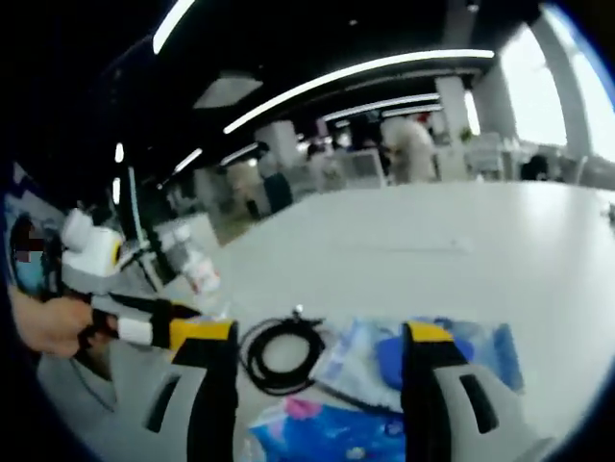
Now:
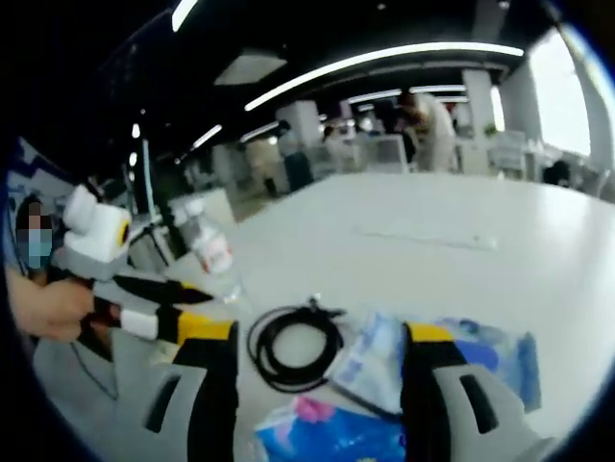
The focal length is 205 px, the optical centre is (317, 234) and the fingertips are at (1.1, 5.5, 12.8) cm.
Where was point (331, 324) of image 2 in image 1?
[314, 332]
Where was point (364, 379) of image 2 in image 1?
[346, 377]
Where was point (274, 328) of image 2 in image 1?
[262, 340]
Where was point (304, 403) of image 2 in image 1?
[292, 403]
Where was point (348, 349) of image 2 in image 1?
[329, 352]
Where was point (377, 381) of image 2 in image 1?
[358, 378]
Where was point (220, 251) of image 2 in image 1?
[208, 273]
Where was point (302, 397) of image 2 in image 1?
[290, 397]
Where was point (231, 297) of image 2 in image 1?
[220, 316]
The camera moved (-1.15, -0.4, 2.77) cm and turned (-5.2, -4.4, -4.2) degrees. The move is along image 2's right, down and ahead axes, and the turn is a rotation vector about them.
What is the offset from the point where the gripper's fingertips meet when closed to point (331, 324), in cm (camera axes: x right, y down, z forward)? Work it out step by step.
Same point in image 1: (314, 332)
Lens distortion: too large to triangulate
Estimated depth: about 22.5 cm
Right of the camera: about 1.6 cm
Down from the camera: about 10.6 cm
Offset = (right, down, depth) - fingertips = (1.6, 10.6, 22.5) - (1.1, 5.5, 12.8) = (0.5, 5.1, 9.7) cm
If I closed now, would that point be between the fingertips? no
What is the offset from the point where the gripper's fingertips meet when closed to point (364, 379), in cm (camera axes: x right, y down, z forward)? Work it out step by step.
Same point in image 1: (346, 377)
Lens distortion: too large to triangulate
Estimated depth: about 15.1 cm
Right of the camera: about 4.3 cm
Down from the camera: about 13.4 cm
Offset = (right, down, depth) - fingertips = (4.3, 13.4, 15.1) - (1.1, 5.5, 12.8) = (3.2, 7.9, 2.3) cm
If I closed now, would that point be between the fingertips? no
